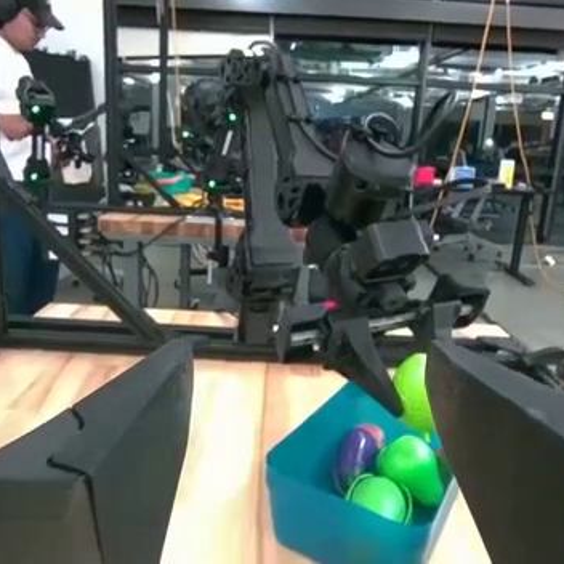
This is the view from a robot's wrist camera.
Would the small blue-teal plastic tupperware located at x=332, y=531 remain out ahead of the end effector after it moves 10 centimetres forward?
yes
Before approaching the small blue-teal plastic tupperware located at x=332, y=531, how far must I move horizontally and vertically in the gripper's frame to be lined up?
right by 0.028 metres and down by 0.233 metres
